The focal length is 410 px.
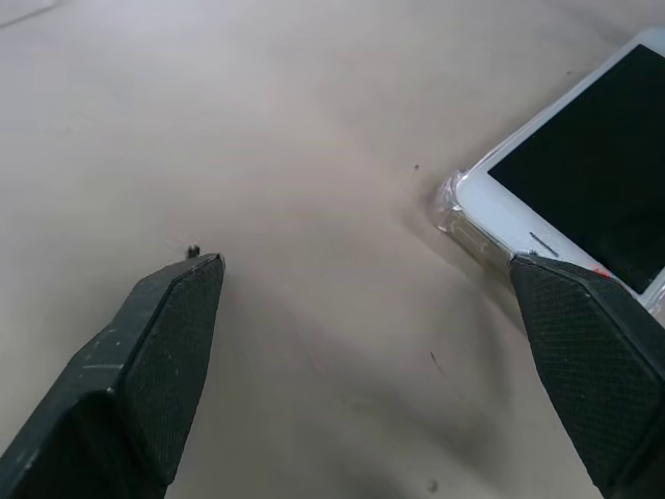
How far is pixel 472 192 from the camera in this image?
0.115 meters

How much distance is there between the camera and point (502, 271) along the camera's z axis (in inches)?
4.47

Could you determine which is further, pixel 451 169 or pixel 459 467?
pixel 451 169

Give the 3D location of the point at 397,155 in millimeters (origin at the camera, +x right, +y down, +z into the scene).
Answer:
(20, -29, 127)

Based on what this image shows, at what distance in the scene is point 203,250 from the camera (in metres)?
0.105

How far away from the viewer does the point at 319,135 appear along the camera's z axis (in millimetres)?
125

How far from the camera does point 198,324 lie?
0.080 meters

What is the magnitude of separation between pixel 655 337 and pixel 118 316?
0.271ft

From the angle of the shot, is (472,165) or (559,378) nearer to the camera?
(559,378)

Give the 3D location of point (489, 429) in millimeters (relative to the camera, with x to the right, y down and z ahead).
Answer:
(36, 42, 94)

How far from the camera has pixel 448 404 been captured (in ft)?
0.316

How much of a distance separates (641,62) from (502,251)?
103 millimetres

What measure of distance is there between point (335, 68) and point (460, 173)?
0.192 feet

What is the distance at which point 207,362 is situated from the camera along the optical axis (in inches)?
3.23

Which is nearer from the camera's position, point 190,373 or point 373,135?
point 190,373

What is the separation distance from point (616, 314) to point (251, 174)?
9.1cm

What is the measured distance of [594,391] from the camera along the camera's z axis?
0.221ft
